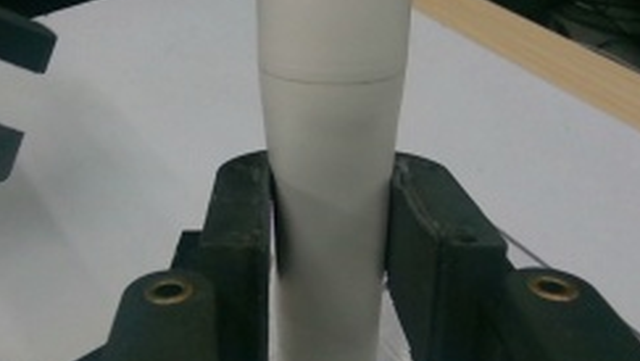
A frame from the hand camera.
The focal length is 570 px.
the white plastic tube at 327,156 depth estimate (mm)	89
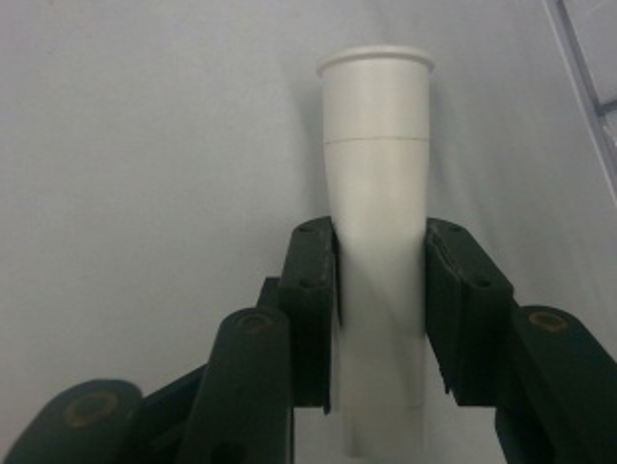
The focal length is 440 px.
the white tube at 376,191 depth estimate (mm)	77
